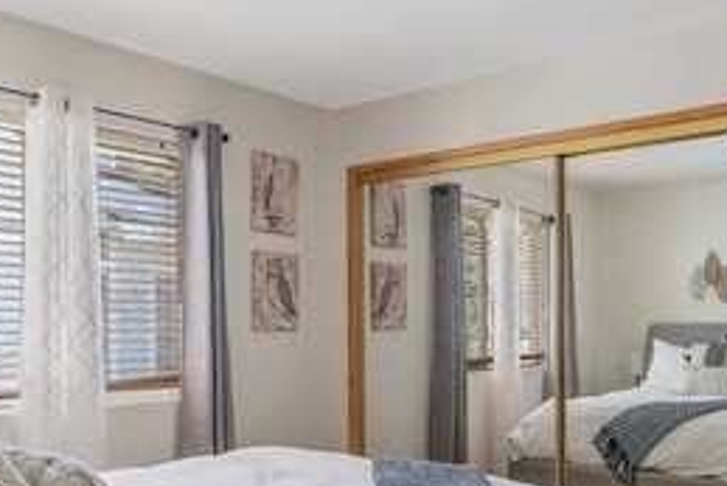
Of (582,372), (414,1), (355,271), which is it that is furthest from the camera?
(355,271)

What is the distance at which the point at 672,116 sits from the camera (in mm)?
3388

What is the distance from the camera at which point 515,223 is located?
4013 mm

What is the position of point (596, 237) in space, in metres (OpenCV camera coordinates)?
(1.13, -0.02, 3.80)

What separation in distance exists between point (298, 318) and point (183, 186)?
102cm

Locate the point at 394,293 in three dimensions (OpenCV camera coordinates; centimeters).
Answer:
(18, 29, 442)

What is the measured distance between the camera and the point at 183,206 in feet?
12.8

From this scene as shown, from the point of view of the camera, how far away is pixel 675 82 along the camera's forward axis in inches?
134

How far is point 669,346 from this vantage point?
3586 millimetres

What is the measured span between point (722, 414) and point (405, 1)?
2.22 m

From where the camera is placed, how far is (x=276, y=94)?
4.45m

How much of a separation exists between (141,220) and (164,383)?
769 mm

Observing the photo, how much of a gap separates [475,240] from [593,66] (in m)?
1.04

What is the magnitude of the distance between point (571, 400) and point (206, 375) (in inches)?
69.3

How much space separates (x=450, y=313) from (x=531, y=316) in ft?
1.53

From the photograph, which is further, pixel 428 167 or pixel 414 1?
pixel 428 167

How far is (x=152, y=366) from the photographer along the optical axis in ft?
12.4

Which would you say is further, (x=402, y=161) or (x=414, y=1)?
(x=402, y=161)

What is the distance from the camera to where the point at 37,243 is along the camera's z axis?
328cm

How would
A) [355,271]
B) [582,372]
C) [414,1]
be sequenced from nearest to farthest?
[414,1] → [582,372] → [355,271]

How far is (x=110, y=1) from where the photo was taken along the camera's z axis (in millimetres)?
3228

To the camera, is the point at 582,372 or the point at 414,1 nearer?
the point at 414,1

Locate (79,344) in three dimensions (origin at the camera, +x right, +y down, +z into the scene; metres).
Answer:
(-1.15, 0.42, 3.31)
